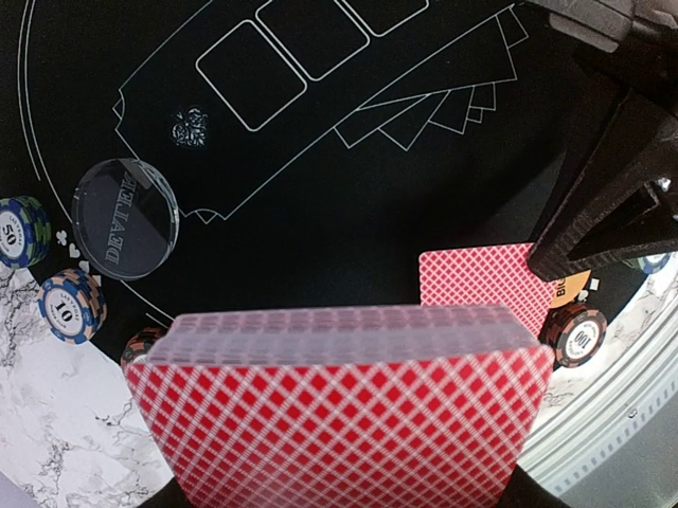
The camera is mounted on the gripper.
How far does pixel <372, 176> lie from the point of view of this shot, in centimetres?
About 15.8 cm

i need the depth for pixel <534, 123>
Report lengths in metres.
About 0.153 m

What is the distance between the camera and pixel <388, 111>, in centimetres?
About 14.9 cm

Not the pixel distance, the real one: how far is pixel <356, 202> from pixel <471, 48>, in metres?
About 0.094 m

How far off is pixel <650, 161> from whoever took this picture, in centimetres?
About 7.5 cm

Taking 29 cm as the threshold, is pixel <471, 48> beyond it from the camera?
No

